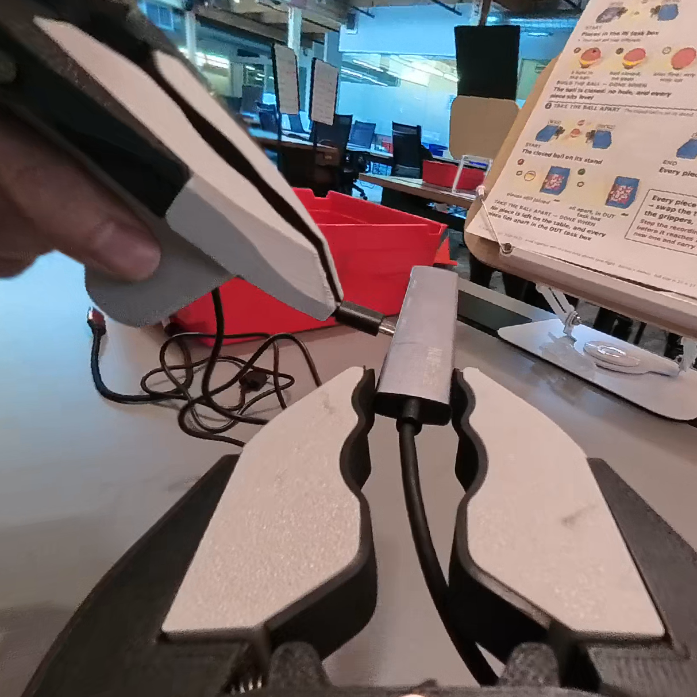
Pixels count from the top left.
The spot at pixel (252, 363) is more remote from the camera than the spot at pixel (468, 602) by 296mm.
From the lens, the spot at pixel (399, 172) is about 4810mm away.
In this photo, of the spot at pixel (188, 333) and the spot at pixel (109, 452), the one closer to the camera is the spot at pixel (109, 452).
From the lens, the spot at pixel (47, 473) is about 253mm away.
The estimated distance from the spot at pixel (468, 602) to the spot at pixel (47, 473) is 252mm.
The straight-line distance between the spot at pixel (252, 363) and the spot at pixel (188, 333) is 73mm.
